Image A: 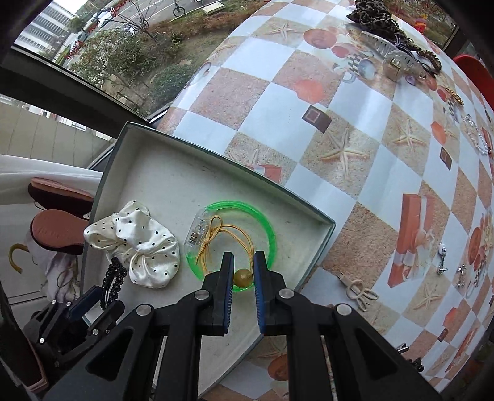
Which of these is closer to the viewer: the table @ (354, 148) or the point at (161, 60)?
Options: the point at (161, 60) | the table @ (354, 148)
the table @ (354, 148)
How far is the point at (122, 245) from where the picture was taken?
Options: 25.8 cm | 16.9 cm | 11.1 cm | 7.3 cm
16.9 cm
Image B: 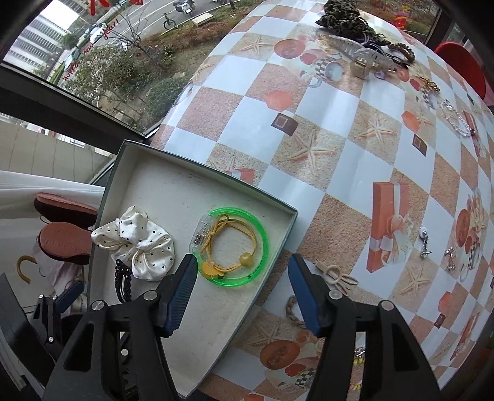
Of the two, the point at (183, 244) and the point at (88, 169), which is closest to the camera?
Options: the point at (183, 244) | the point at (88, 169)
the point at (183, 244)
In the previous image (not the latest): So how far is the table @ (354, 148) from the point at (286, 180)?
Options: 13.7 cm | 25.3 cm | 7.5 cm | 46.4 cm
7.5 cm
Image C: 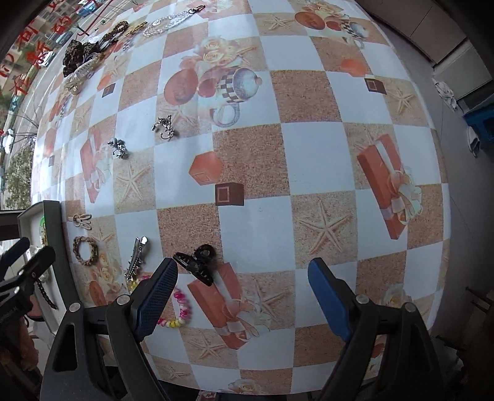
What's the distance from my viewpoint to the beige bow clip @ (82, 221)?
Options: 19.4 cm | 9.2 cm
19.4 cm
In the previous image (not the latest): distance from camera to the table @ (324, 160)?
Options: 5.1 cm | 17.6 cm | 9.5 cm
17.6 cm
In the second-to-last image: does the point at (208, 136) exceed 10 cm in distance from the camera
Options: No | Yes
Yes
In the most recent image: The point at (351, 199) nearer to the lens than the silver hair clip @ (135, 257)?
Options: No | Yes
Yes
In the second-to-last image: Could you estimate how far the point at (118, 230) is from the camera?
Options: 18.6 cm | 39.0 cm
18.6 cm
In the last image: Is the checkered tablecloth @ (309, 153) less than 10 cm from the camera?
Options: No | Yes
No
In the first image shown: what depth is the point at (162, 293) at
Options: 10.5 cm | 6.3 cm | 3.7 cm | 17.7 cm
17.7 cm
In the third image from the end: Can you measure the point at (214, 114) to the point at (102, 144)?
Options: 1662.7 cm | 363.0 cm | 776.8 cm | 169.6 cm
169.6 cm
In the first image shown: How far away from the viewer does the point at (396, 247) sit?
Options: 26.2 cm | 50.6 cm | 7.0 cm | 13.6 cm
13.6 cm
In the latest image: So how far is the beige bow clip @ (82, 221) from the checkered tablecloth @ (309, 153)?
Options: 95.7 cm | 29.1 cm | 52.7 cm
29.1 cm
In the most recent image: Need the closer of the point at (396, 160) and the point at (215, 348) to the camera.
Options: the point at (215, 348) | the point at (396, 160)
the point at (396, 160)
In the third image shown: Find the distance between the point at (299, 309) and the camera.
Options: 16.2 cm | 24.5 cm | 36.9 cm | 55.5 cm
16.2 cm
